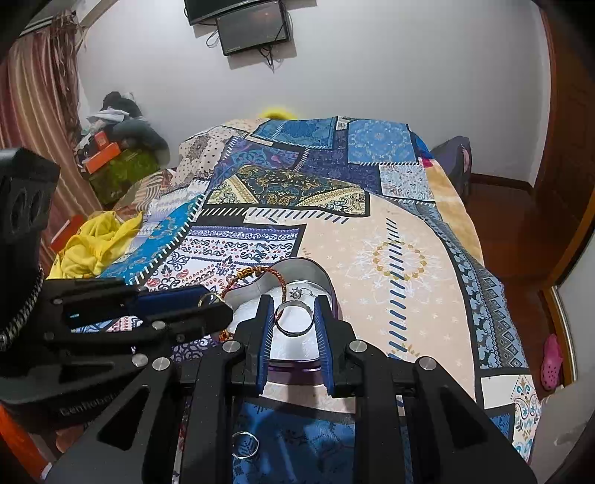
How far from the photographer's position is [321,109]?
120.0 cm

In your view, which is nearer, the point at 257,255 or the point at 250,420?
the point at 250,420

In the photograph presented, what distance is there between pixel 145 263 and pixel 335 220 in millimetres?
251

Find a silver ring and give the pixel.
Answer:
[294,319]

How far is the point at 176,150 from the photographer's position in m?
1.532

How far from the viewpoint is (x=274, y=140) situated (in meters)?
0.658

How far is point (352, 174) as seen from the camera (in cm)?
53.2

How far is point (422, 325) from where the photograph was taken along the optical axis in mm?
145

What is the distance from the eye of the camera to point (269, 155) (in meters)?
0.557

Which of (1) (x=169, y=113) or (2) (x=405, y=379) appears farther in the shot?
(1) (x=169, y=113)

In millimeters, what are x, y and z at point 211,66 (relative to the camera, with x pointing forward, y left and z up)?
(1056, 490, 1128)

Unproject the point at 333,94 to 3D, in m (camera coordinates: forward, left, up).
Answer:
(1.117, -0.253, 0.886)

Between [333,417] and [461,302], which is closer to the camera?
[333,417]

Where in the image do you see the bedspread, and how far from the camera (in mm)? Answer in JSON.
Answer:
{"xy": [391, 261], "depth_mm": 202}

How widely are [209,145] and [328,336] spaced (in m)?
0.621

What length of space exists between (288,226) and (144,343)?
8.61 inches

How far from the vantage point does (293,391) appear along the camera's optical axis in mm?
132

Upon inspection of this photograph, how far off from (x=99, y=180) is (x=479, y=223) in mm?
2531

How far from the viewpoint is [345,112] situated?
1.185m
